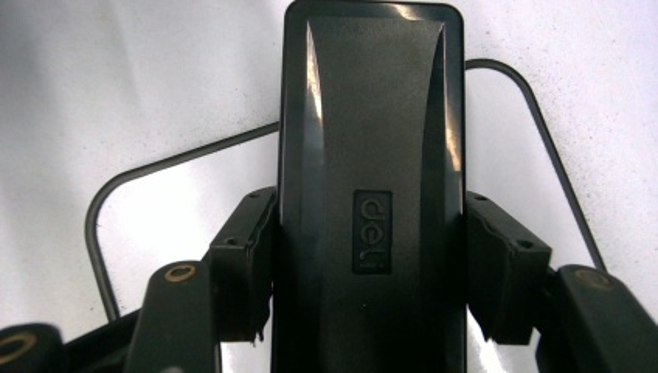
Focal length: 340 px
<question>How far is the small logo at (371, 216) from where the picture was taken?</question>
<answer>Seen from the camera, the small logo at (371, 216) lies at a depth of 7.7 cm.</answer>
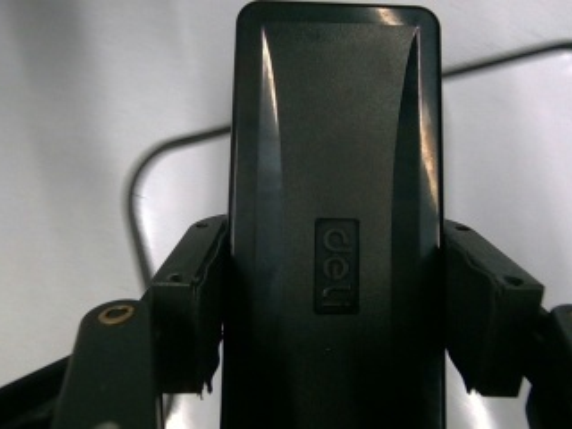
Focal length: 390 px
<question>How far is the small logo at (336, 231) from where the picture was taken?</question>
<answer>Seen from the camera, the small logo at (336, 231) lies at a depth of 7.8 cm.</answer>
